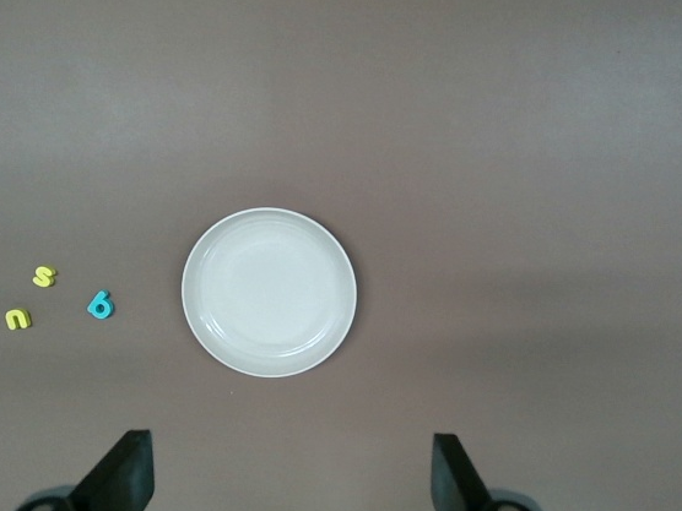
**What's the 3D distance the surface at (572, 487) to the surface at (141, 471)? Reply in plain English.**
The real-world distance between the surface at (572, 487) and the surface at (141, 471) is approximately 0.636 metres.

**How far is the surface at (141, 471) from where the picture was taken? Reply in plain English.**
In this image, the depth of the surface at (141, 471) is roughly 0.138 metres.

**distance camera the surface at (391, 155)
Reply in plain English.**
By my estimate, the surface at (391, 155) is 0.535 metres from the camera.

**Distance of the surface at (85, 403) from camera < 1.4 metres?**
Yes

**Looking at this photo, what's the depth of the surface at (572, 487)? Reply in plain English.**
The depth of the surface at (572, 487) is 0.608 metres.

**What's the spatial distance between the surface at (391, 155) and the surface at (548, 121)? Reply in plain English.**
The straight-line distance between the surface at (391, 155) and the surface at (548, 121) is 0.176 metres.

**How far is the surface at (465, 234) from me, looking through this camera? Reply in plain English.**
The surface at (465, 234) appears at a camera distance of 0.551 metres.

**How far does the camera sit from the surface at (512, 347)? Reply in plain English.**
The surface at (512, 347) appears at a camera distance of 0.575 metres.

